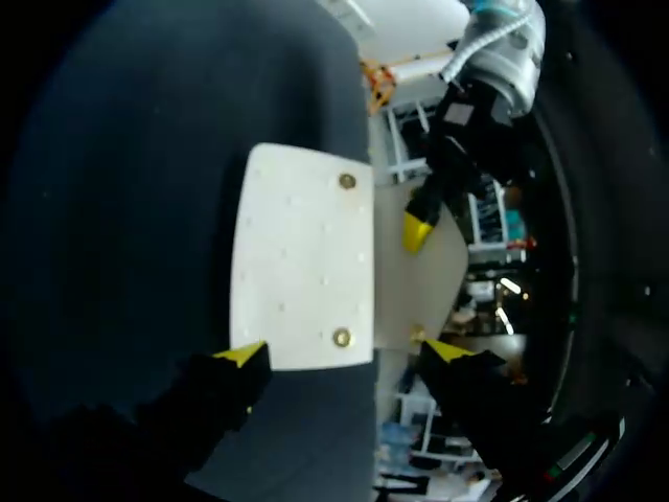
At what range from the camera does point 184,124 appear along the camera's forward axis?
14.6cm

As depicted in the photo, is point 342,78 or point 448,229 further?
point 342,78

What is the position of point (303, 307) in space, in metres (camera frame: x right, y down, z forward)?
(-0.033, 0.039, 0.176)

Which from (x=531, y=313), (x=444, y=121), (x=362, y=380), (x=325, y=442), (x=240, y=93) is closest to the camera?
(x=444, y=121)

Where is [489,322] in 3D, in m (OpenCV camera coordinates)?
(2.689, 1.163, 3.384)

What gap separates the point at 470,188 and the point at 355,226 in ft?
0.429

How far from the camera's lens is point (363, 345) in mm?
192

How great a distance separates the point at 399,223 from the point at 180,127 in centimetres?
25.6

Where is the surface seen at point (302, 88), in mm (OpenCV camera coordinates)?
(-74, -298, 297)

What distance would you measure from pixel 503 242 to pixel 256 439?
108.23 inches

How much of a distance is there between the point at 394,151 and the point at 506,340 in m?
3.965

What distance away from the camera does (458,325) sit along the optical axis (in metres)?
4.122

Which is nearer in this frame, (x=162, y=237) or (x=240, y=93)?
(x=162, y=237)

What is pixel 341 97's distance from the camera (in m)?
0.409

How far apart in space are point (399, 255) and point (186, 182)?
0.228 meters

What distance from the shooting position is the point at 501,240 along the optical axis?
6.936 feet

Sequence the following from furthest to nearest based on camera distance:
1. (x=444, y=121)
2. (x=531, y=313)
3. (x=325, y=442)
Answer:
(x=531, y=313)
(x=325, y=442)
(x=444, y=121)

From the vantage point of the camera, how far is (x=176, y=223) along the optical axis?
0.152m

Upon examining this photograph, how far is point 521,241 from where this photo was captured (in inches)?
76.89

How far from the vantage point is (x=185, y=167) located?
6.12 inches

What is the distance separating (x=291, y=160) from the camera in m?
0.180

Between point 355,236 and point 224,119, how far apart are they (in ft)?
0.654

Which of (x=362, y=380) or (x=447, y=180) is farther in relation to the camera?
(x=362, y=380)
